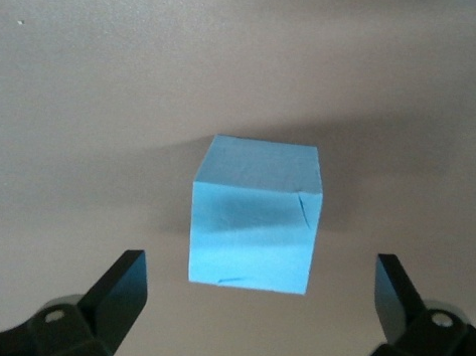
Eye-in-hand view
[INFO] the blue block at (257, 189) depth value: 182 mm
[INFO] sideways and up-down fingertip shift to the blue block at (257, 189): 3 mm to the left, then 32 mm up
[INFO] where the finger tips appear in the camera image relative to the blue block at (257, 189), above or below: below
